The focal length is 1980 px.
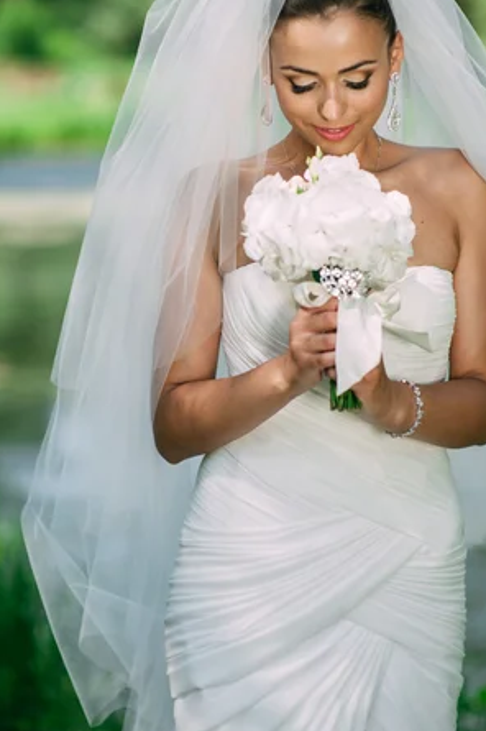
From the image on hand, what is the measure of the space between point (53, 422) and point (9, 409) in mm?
7067

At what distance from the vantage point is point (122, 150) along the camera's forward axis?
3.25 meters

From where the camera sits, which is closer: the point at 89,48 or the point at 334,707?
the point at 334,707

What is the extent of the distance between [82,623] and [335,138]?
1043mm

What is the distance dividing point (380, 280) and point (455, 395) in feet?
1.06

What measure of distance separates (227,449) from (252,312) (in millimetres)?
222

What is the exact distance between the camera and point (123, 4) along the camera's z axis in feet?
60.7

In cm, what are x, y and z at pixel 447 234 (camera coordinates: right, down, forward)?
(32, -20, 307)

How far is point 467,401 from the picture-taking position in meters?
3.00

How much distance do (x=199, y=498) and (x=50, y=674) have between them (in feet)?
4.96

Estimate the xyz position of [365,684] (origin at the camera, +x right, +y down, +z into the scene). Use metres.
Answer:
(0.18, 0.48, 3.00)

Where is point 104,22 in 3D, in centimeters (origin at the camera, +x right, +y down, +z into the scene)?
(-131, -323, 1861)

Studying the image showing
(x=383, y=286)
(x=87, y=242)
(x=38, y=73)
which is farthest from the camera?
(x=38, y=73)

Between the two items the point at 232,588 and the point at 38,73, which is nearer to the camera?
the point at 232,588

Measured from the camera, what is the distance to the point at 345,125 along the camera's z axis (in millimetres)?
2975

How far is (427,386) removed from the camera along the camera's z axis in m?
2.99

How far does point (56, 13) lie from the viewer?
18.6 metres

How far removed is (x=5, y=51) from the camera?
61.6ft

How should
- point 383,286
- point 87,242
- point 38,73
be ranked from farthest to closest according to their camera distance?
1. point 38,73
2. point 87,242
3. point 383,286

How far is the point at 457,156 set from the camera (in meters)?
3.17

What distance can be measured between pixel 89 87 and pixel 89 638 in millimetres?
15437

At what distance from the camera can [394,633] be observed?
303cm
